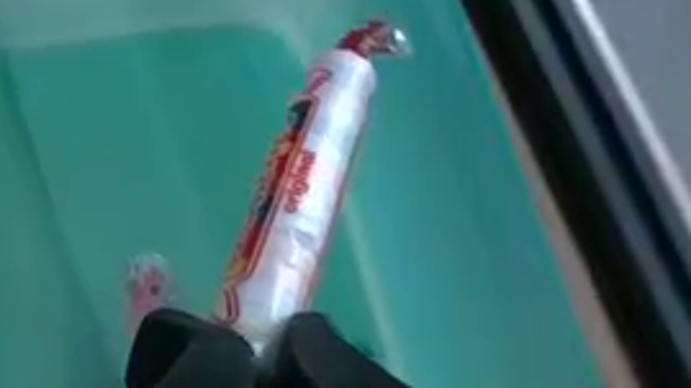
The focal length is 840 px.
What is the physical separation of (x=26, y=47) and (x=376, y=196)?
0.101 m

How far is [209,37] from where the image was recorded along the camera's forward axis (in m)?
0.232

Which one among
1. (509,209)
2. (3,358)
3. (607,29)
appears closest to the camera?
(3,358)

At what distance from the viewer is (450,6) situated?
18.7 cm

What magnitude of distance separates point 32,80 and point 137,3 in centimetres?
3.5

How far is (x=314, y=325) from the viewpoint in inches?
4.10

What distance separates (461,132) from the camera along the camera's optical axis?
0.199m

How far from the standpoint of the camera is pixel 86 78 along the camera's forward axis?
8.56 inches

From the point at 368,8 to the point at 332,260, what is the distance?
64mm

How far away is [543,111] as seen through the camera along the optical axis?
0.250m

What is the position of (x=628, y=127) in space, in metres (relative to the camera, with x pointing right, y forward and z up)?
(0.076, 0.248, 0.018)

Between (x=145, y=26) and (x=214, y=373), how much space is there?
15.8 centimetres

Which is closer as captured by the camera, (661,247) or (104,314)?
(104,314)

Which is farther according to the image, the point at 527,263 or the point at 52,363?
the point at 527,263

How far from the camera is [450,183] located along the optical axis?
208 millimetres

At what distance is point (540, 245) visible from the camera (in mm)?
219

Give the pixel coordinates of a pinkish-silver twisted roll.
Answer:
(309, 170)

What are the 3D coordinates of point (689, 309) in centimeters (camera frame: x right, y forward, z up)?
(8.7, 23.3, -3.0)
